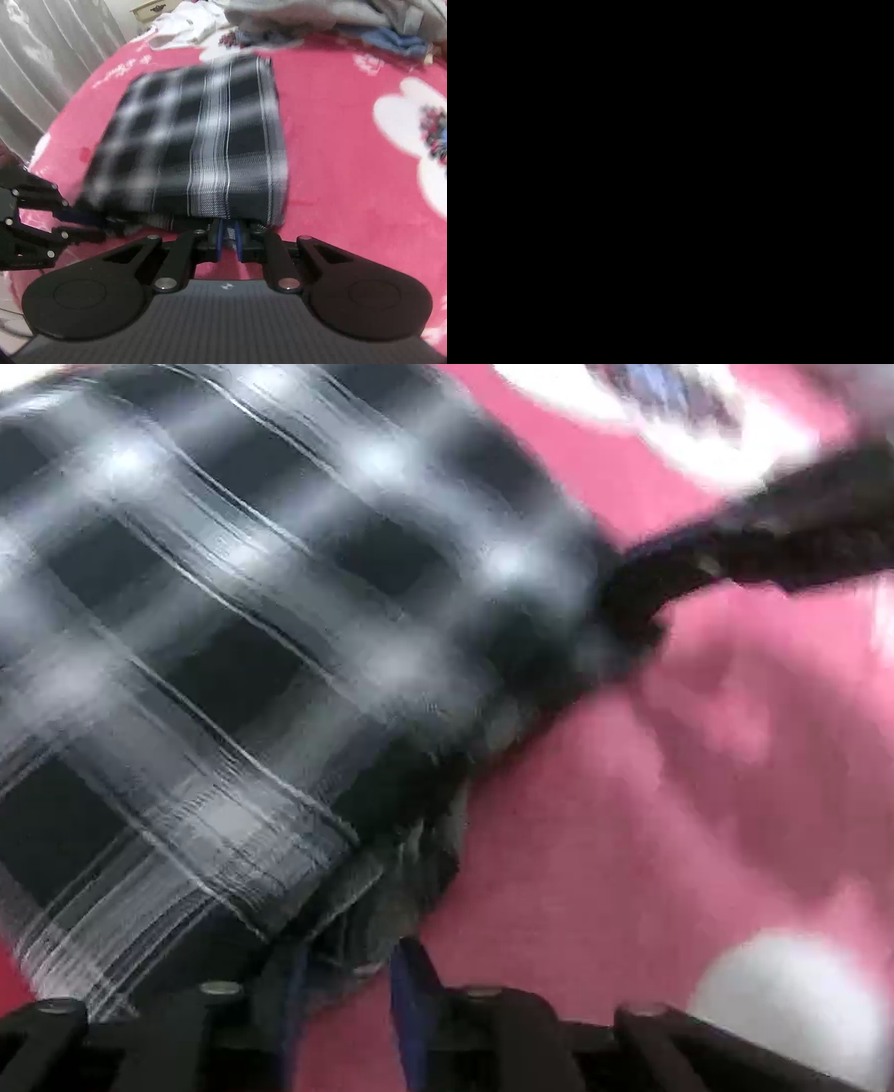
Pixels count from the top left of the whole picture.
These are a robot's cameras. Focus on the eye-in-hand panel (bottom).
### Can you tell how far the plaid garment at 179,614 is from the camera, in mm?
203

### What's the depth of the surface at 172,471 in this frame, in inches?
9.1

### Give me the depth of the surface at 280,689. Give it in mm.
200

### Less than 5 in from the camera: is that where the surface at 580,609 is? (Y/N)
N

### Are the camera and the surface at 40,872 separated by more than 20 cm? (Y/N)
N

